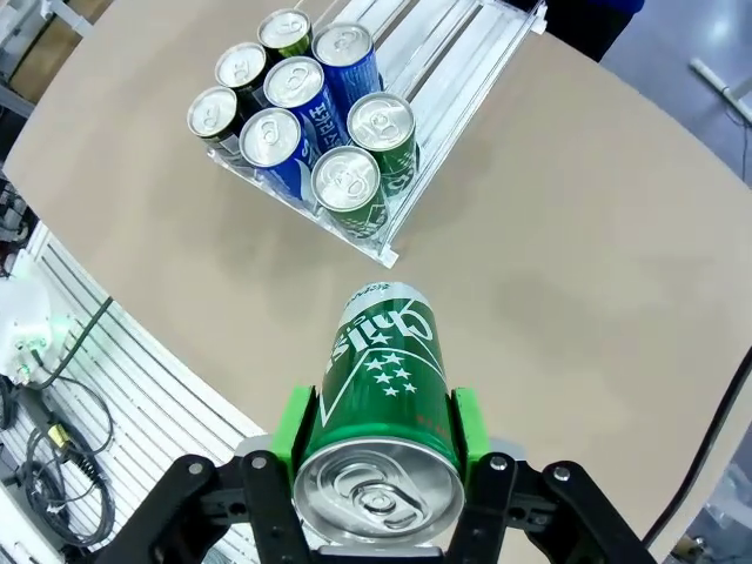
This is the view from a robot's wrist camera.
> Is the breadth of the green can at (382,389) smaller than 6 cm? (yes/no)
yes
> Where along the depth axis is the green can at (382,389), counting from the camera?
12.2 cm
